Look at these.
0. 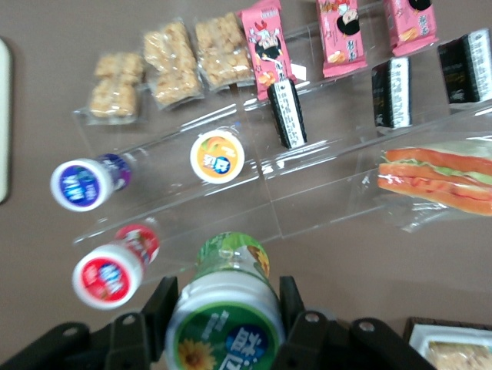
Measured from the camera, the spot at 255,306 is 4.8 inches away.
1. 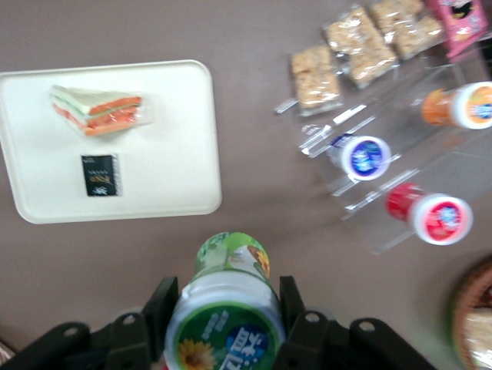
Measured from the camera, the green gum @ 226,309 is 4.8 inches away.
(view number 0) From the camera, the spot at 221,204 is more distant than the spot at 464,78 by 6.4 inches.
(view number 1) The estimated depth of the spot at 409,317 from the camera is 23.6 inches.
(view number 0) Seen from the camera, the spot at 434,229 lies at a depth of 19.8 inches.
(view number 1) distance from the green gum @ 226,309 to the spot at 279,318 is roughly 0.9 inches
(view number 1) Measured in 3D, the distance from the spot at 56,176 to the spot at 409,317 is 29.1 inches.
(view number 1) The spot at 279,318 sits 4.9 inches from the camera.
